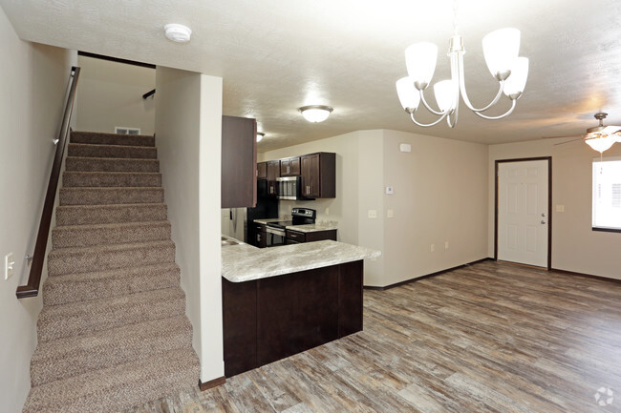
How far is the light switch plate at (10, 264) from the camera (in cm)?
172.6
